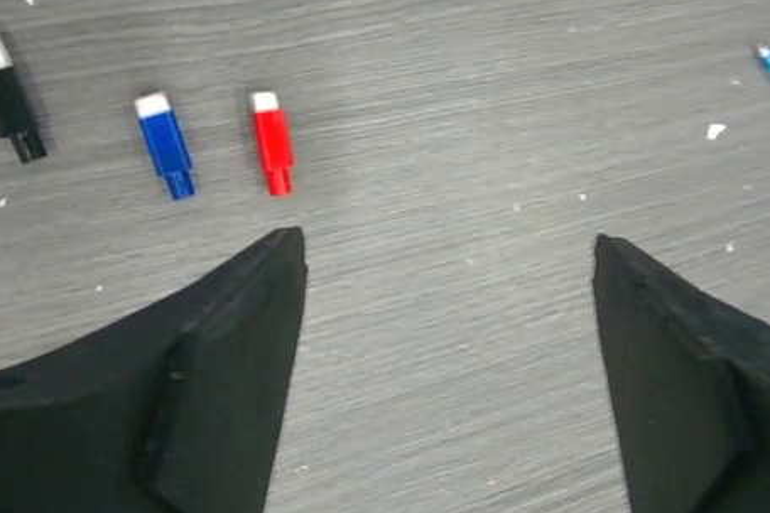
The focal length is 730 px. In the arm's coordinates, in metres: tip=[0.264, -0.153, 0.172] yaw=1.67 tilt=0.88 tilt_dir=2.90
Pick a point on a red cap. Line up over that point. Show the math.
Red cap: at (272, 129)
Going straight down, the gripper lands at: (306, 181)
Offset right in the image ≈ -0.015 m
Offset up in the image ≈ 0.023 m
Image right, in the arm's axes = (cos(yaw), sin(yaw)) = (cos(1.67), sin(1.67)) = (-0.099, 0.995)
Image up, in the arm's axes = (-sin(yaw), cos(yaw)) = (-0.995, -0.099)
Move = offset right × image right + offset up × image up = -0.015 × (-0.099, 0.995) + 0.023 × (-0.995, -0.099) = (-0.021, -0.017) m
Target = tip + move = (0.264, -0.153) + (-0.021, -0.017) = (0.243, -0.170) m
Length of the move = √((-0.021)² + (-0.017)²) = 0.027 m
Lined up already (within 0.02 m)? 0.027 ≥ 0.02, so no
